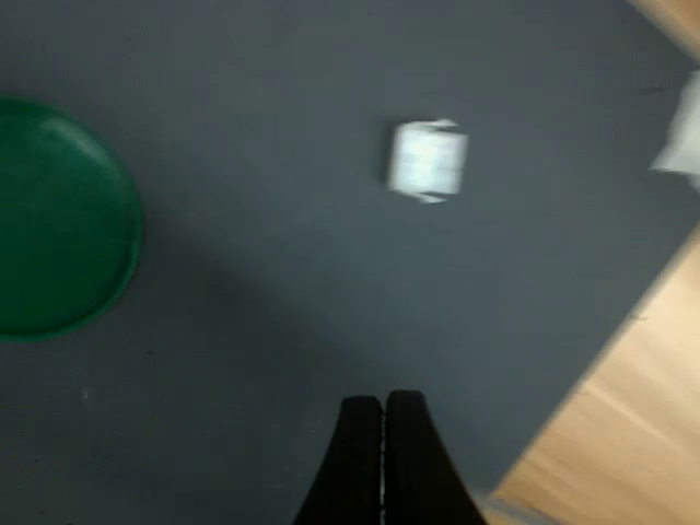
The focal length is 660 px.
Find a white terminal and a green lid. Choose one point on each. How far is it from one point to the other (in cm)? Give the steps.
White terminal: pixel (427, 161), depth: about 25.1 cm
Green lid: pixel (55, 219), depth: about 24.4 cm
Offset in the image plane: about 13.8 cm
Depth offset = 25.1 - 24.4 = 0.7 cm
Total distance = sqrt(offset in the image plane^2 + depth offset^2) = sqrt(13.8^2 + 0.7^2) = 13.8 cm
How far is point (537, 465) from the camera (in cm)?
29.2
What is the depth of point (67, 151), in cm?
24.0
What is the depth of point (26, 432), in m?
0.262
